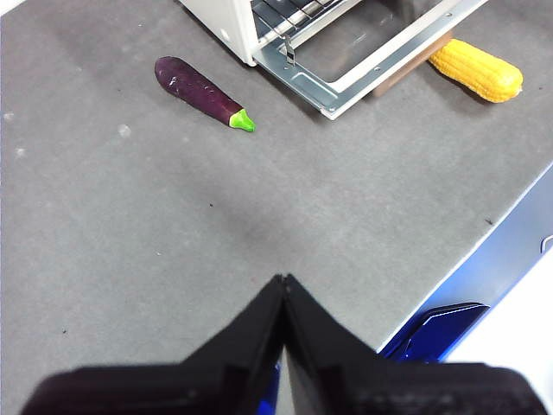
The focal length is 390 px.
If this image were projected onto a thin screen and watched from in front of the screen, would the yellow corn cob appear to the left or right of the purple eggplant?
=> right
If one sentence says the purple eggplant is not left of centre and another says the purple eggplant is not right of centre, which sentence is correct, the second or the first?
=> the second
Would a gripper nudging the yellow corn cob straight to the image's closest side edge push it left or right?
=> right
